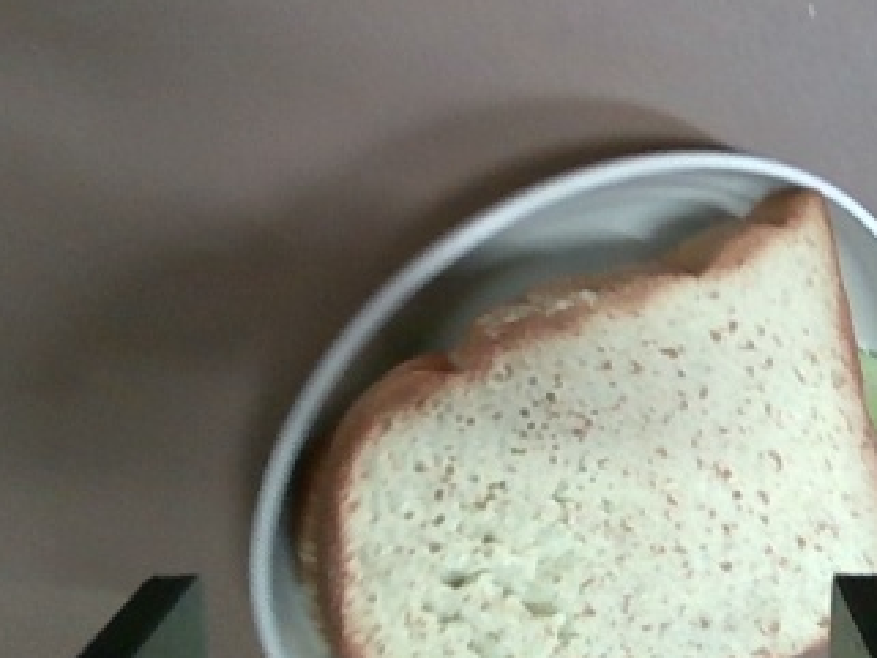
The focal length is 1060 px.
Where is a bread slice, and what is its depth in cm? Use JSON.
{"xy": [594, 514], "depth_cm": 25.9}
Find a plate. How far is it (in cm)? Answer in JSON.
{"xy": [607, 214], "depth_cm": 27.0}
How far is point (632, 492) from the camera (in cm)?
26.3
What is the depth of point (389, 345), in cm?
25.9
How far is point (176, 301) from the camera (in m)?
0.242
